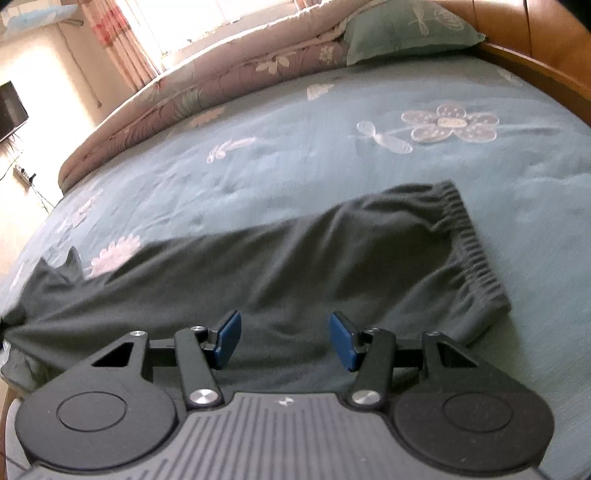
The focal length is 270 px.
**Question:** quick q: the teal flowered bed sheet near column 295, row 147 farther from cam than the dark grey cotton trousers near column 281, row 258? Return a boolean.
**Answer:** True

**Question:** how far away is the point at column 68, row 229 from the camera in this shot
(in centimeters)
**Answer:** 63.2 centimeters.

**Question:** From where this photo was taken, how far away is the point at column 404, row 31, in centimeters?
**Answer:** 52.3 centimeters.

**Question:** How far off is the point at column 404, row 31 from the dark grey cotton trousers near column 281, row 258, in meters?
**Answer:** 0.754 meters.

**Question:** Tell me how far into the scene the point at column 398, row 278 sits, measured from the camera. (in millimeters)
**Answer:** 196 millimeters.

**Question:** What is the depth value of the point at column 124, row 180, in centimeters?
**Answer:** 65.5 centimeters.

